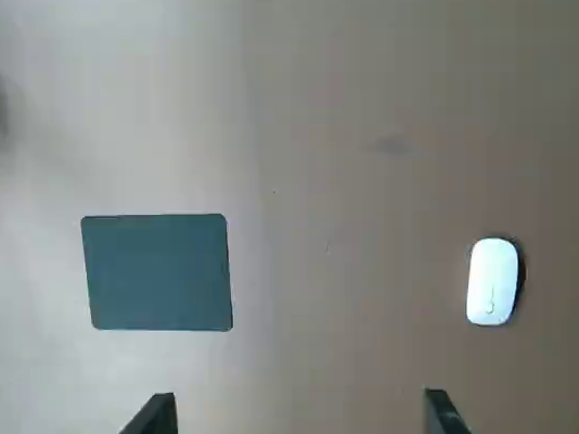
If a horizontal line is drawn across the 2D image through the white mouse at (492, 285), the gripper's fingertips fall below it.
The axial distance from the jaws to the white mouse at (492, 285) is 14.3 in.
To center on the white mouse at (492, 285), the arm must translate right.
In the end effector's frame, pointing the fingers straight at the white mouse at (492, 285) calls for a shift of 8.4 in right and 1.4 in down.
